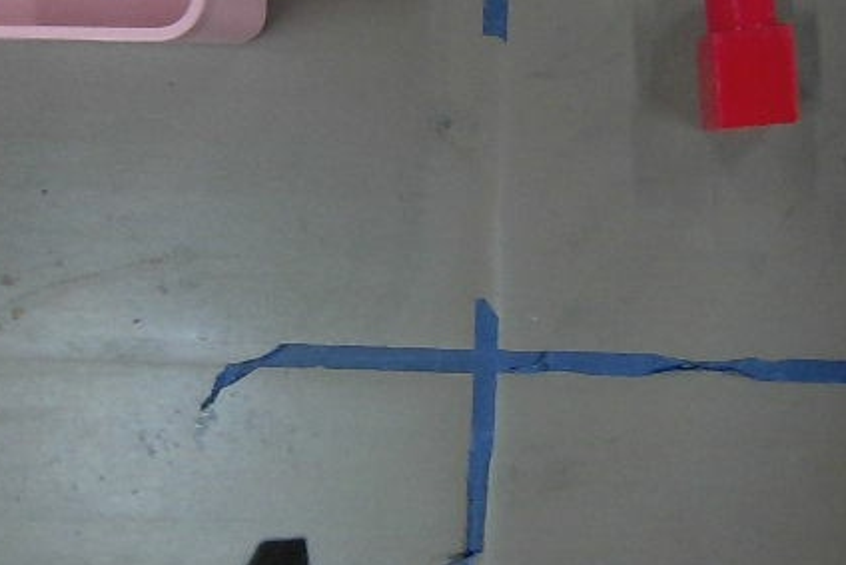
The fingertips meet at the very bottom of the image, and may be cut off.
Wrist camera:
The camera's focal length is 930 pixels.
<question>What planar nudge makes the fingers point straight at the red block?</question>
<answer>Right: 72 mm, up: 101 mm.</answer>
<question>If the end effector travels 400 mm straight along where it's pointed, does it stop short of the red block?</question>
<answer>No.</answer>
